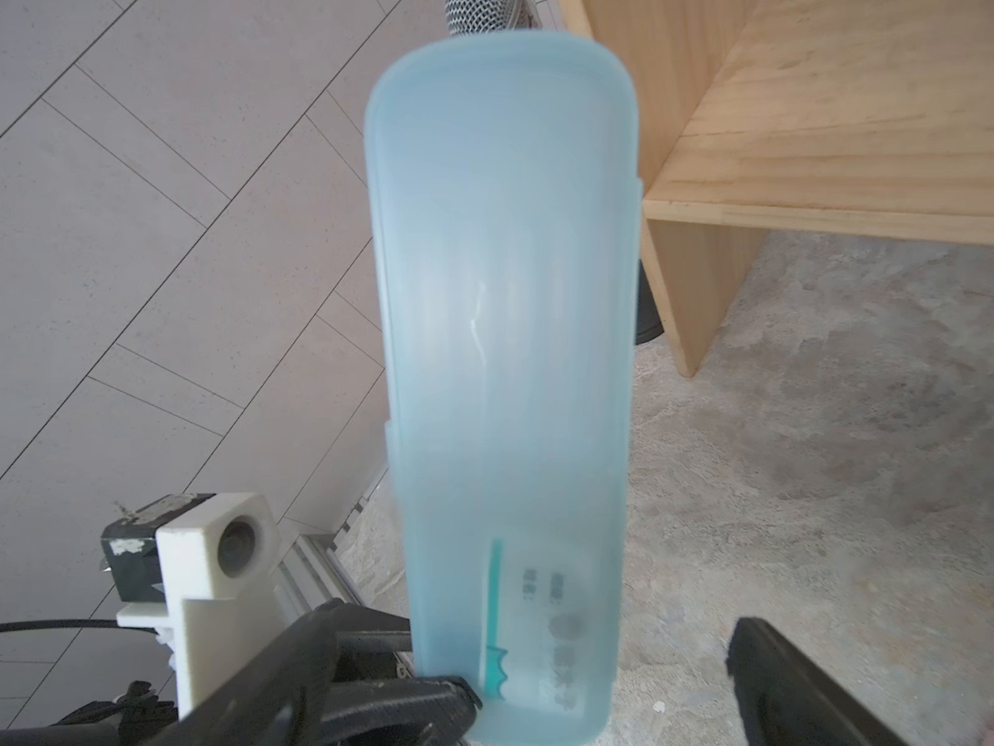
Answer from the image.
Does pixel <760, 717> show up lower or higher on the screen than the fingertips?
Lower.

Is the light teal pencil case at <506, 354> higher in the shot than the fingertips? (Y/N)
Y.

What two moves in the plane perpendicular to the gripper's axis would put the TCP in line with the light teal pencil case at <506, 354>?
0.3 inches left and 1.6 inches up.

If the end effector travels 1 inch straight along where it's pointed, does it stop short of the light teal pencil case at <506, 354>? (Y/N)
Y.

